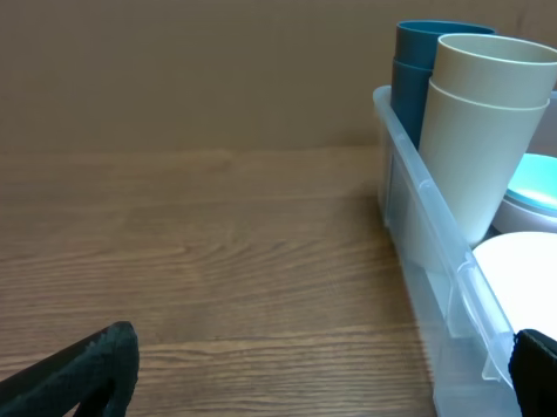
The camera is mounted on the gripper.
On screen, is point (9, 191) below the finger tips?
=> no
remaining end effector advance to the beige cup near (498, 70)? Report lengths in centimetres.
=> 19.3 centimetres
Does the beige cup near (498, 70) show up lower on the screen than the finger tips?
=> no
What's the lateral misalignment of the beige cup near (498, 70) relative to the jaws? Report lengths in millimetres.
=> 113 millimetres to the right
